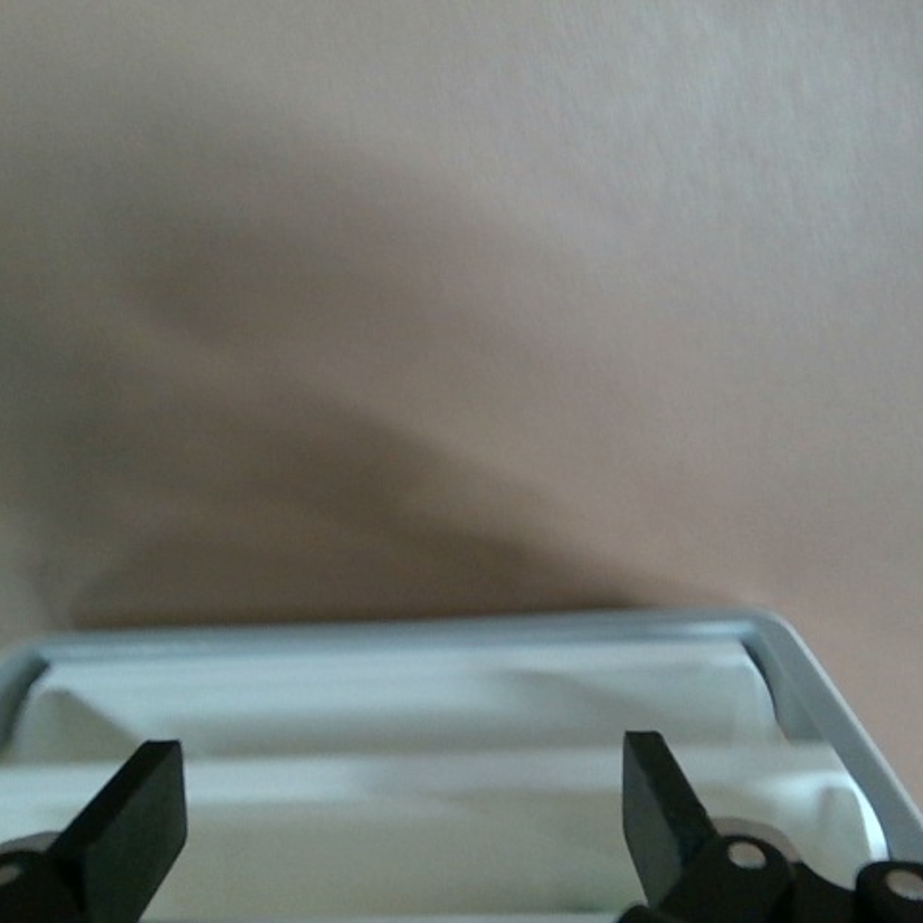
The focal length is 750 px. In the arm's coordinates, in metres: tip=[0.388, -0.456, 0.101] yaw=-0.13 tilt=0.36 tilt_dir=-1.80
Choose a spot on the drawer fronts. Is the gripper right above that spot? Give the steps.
Drawer fronts: pixel (393, 777)
Going straight down, the gripper lands at: (436, 514)
Error right in the image ≈ -0.007 m
Error up in the image ≈ -0.029 m
Image right, in the arm's axes = (cos(yaw), sin(yaw)) = (cos(-0.13), sin(-0.13)) = (0.992, -0.130)
Image up, in the arm's axes = (-sin(yaw), cos(yaw)) = (0.130, 0.992)
Move = error right × image right + error up × image up = -0.007 × (0.992, -0.130) + (-0.029) × (0.130, 0.992) = (-0.011, -0.028) m
Target = tip + move = (0.388, -0.456) + (-0.011, -0.028) = (0.377, -0.484) m
Distance to move = √((-0.011)² + (-0.028)²) = 0.030 m
Lined up (within 0.02 m)? 0.030 ≥ 0.02, so no
